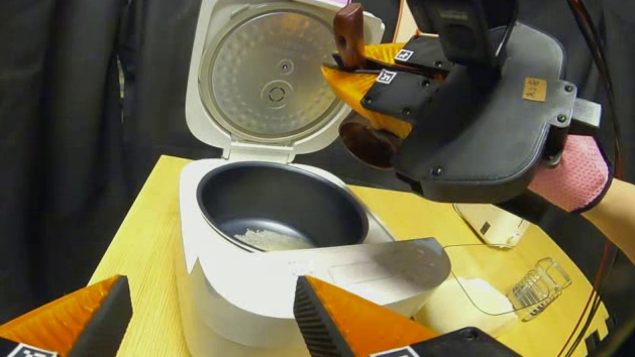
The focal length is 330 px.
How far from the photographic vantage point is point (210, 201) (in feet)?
1.141

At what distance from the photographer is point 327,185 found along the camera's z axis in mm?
403

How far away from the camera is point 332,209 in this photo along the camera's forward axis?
0.400 m

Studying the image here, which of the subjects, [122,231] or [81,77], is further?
[81,77]

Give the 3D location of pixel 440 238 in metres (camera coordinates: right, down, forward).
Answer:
(0.274, 0.148, 0.657)

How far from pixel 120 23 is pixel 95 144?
12.81 inches

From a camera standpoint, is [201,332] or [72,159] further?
[72,159]

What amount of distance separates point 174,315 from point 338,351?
10.66 inches

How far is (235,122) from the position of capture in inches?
14.73

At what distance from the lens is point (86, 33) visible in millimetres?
444

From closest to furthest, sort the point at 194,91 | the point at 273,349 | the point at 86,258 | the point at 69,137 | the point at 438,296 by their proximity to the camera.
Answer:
1. the point at 273,349
2. the point at 194,91
3. the point at 438,296
4. the point at 69,137
5. the point at 86,258

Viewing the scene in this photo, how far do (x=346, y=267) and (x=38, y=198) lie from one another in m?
0.596

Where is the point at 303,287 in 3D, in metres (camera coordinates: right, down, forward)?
(-0.004, 0.057, 0.141)

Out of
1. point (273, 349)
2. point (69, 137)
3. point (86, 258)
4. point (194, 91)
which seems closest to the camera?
point (273, 349)

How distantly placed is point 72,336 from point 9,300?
1.885 feet

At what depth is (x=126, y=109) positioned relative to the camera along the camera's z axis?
25.25 inches

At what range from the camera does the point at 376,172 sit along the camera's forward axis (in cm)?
88.9

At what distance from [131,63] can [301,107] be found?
485 mm

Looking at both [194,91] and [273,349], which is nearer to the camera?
[273,349]

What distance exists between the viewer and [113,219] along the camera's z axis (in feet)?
2.275

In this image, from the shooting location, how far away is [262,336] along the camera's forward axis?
17.3 cm

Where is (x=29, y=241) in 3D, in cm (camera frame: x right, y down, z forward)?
(-51.9, 15.9, 41.6)
